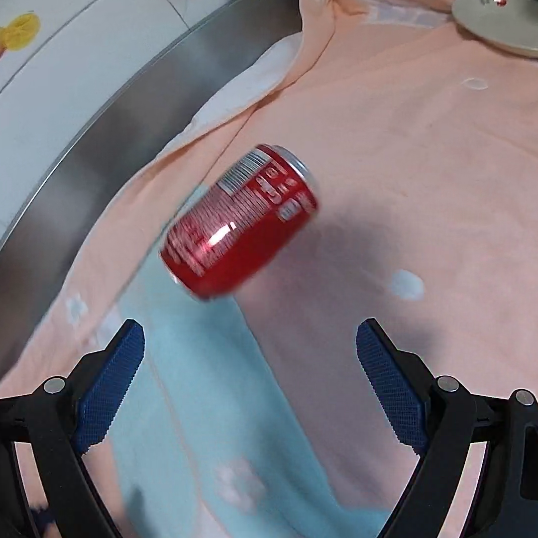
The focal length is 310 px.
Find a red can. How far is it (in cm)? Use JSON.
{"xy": [243, 221], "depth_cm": 18.8}
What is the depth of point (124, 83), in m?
0.300
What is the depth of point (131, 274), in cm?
29.7
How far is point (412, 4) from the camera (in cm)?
30.0
